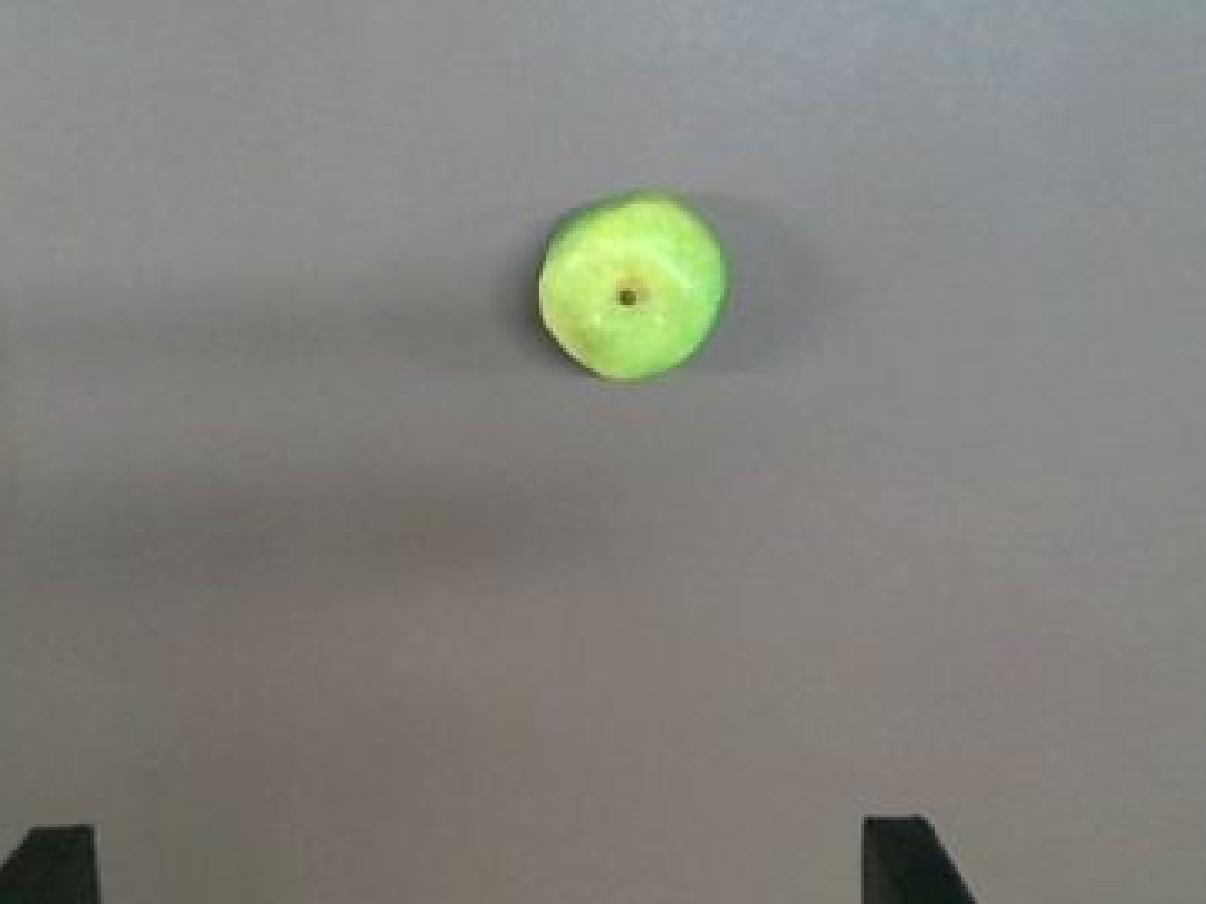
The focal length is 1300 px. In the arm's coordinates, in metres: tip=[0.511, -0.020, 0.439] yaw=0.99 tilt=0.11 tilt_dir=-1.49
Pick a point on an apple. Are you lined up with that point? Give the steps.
Apple: pixel (631, 286)
Spot straight below the gripper: (614, 350)
Gap right in the picture: about 0.007 m
Gap up in the picture: about 0.026 m
Picture right, in the arm's axes = (cos(yaw), sin(yaw)) = (cos(0.99), sin(0.99)) = (0.549, 0.836)
Picture up, in the arm's axes = (-sin(yaw), cos(yaw)) = (-0.836, 0.549)
Move = gap right * picture right + gap up * picture up = 0.007 * (0.549, 0.836) + 0.026 * (-0.836, 0.549) = (-0.018, 0.020) m
Goal = tip + move = (0.511, -0.020) + (-0.018, 0.020) = (0.493, 0.000) m
Length of the move = sqrt((-0.018)^2 + 0.020^2) = 0.027 m
Lined up (within 0.02 m)? 0.027 >= 0.02, so no
